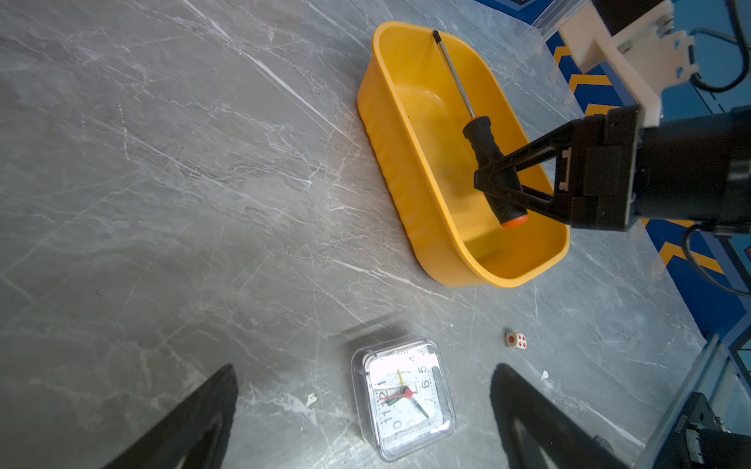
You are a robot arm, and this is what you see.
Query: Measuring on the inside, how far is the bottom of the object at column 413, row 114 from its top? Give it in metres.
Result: About 0.06 m
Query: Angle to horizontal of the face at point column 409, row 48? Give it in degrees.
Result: About 79°
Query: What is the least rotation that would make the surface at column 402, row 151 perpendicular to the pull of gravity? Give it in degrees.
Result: About 86°
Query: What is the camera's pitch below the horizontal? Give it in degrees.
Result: About 56°
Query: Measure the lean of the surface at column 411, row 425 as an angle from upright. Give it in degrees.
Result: About 77°
